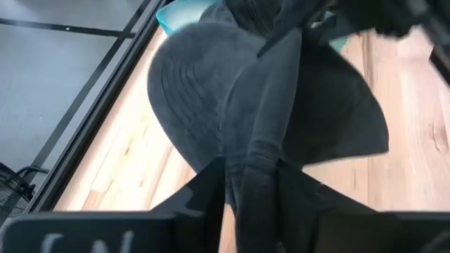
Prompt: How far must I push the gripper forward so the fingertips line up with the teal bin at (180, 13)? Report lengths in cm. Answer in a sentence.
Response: The teal bin at (180, 13) lies ahead of the gripper tips, along the gripper axis, by 35.1 centimetres.

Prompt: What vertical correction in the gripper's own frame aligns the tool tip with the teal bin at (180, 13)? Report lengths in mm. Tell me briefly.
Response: It's 111 millimetres up in the gripper's frame.

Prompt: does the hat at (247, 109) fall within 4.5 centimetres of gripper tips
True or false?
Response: True.

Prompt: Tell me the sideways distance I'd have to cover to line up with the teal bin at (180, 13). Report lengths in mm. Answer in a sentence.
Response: The lateral shift required before the jaws line up with the teal bin at (180, 13) is 94 millimetres to the left.

